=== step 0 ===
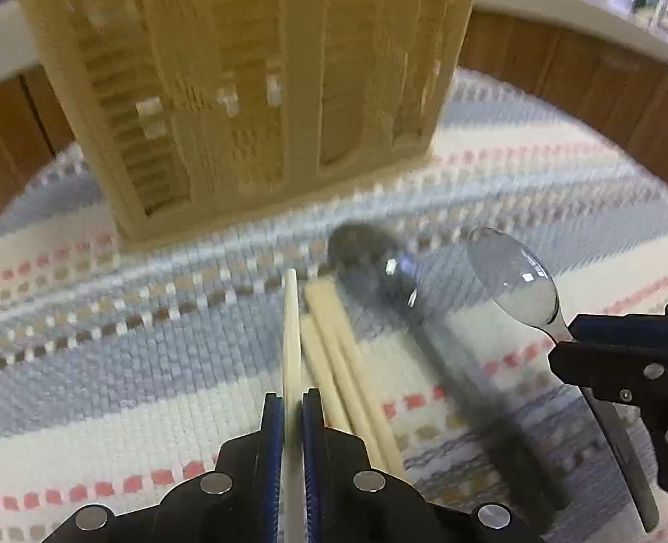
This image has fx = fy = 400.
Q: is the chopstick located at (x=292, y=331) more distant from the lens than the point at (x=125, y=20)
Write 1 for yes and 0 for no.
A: 1
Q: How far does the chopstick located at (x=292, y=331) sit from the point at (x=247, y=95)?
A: 9.2 cm
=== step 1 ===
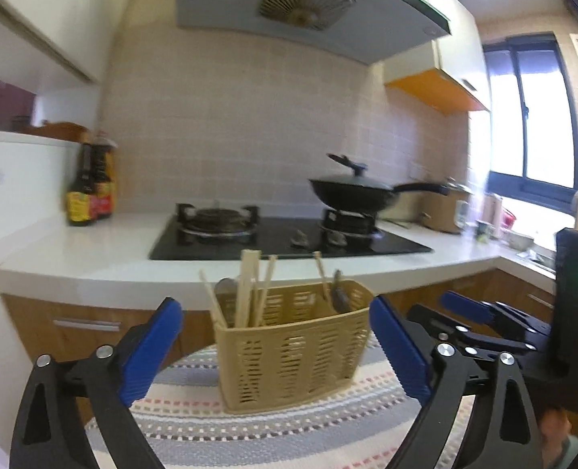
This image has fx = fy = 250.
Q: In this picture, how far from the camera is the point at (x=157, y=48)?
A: 64.2 cm
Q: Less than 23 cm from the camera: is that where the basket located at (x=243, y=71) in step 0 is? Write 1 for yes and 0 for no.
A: 1
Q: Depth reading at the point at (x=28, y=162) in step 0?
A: 25.1 cm
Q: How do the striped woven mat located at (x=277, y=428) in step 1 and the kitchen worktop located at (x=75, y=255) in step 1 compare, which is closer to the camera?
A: the striped woven mat
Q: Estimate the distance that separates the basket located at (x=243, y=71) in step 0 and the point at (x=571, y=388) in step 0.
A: 19.2 cm
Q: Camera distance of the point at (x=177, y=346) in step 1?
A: 37.0 cm
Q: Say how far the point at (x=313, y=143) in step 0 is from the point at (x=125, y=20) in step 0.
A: 9.9 cm
